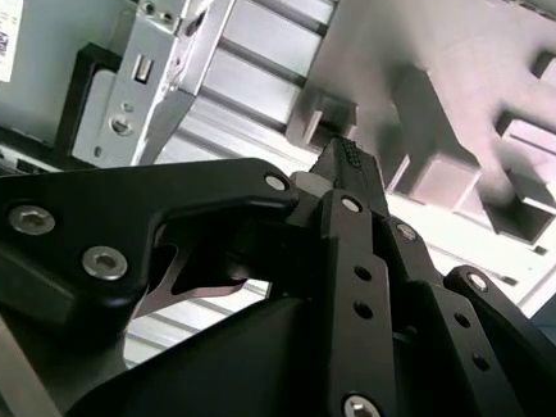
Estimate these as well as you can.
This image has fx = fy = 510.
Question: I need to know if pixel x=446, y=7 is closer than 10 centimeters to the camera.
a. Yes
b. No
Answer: b

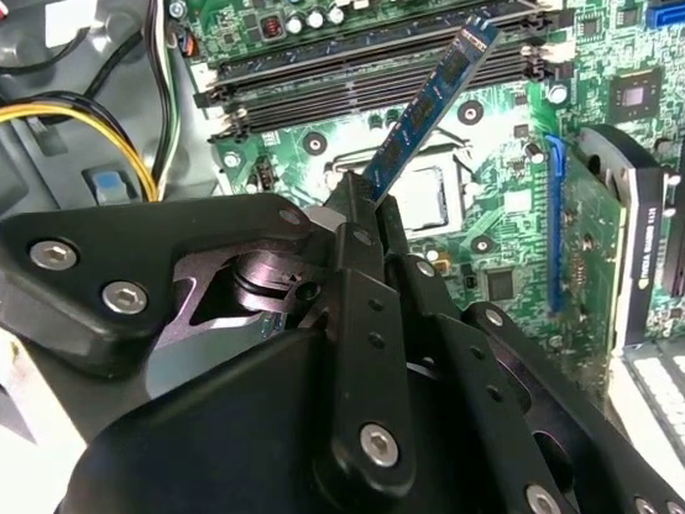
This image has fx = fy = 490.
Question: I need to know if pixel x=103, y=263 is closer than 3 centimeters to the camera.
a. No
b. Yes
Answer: a

